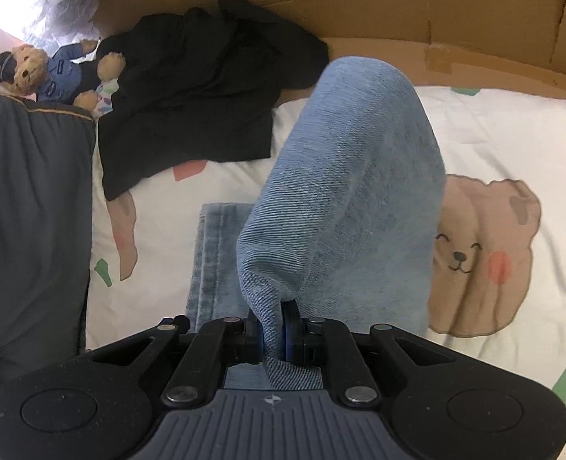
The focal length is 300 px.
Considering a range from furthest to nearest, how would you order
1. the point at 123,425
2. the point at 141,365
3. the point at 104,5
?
1. the point at 104,5
2. the point at 141,365
3. the point at 123,425

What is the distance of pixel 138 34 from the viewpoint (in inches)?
15.98

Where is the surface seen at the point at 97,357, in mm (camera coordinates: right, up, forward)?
(-49, -34, 66)

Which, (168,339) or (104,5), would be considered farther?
(104,5)

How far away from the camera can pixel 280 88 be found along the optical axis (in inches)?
16.48

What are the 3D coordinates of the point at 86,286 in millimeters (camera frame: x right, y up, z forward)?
(-381, -109, 500)

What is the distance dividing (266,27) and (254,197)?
28.0 centimetres

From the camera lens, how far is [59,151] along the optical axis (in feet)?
1.295

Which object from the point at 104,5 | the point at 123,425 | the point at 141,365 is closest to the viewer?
the point at 123,425

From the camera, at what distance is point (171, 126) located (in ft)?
1.342

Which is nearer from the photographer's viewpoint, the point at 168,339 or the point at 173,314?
the point at 168,339

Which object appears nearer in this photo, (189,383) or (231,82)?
(189,383)

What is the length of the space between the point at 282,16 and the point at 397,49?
196 mm

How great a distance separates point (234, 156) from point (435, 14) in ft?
1.197

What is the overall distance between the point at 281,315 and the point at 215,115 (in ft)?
1.178

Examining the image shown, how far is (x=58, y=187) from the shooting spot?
404mm

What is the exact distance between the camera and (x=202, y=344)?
0.261 ft

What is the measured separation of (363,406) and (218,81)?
1.490 ft

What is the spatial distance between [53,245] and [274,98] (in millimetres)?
440

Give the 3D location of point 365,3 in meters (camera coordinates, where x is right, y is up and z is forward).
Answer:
(0.126, 0.338, 0.352)

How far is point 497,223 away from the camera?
284 millimetres

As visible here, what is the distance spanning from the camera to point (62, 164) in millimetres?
401

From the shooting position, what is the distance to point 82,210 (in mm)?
457
